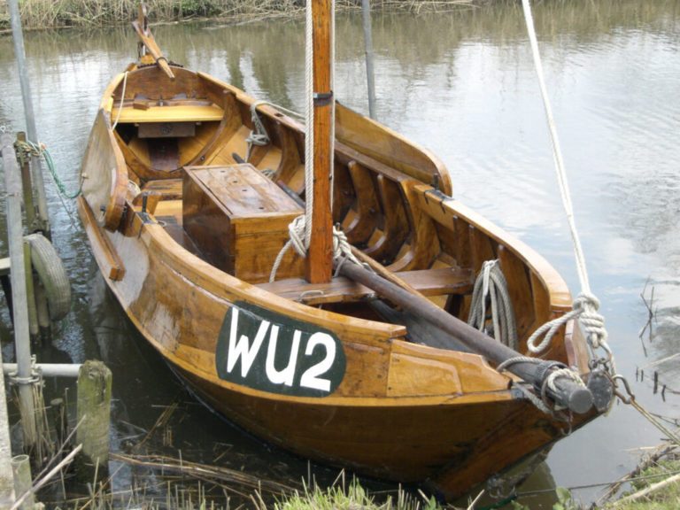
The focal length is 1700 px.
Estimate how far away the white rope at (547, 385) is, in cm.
652.7
